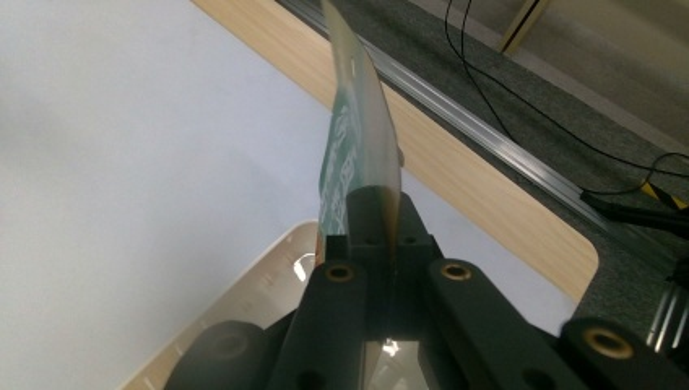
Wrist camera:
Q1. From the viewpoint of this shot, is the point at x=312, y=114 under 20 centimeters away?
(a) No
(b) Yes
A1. (a) No

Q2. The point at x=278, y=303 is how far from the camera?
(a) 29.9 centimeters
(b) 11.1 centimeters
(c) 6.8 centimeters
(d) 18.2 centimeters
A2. (a) 29.9 centimeters

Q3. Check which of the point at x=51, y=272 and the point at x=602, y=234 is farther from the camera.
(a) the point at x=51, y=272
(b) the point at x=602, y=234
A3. (b) the point at x=602, y=234

